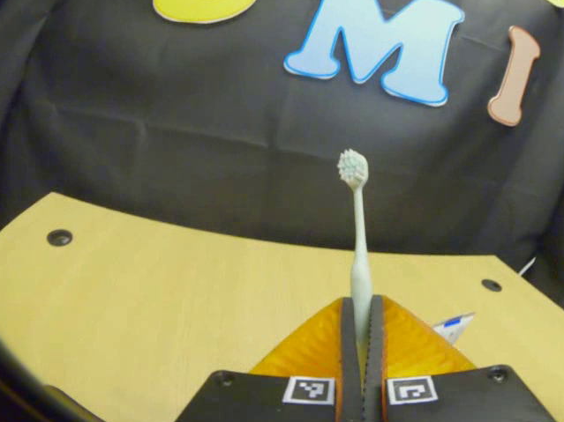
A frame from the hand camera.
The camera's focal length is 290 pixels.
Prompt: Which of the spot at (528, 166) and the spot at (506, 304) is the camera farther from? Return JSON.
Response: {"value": "spot at (528, 166)"}

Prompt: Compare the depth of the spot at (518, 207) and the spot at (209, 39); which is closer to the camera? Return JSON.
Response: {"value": "spot at (209, 39)"}

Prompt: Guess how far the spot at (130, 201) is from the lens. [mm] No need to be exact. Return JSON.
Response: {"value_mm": 731}

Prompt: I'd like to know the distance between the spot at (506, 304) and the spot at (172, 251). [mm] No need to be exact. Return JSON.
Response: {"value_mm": 720}

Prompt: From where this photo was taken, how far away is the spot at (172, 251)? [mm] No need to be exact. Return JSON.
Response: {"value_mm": 531}

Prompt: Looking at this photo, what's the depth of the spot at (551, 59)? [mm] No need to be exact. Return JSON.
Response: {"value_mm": 473}

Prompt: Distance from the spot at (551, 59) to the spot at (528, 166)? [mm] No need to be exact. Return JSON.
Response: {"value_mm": 462}

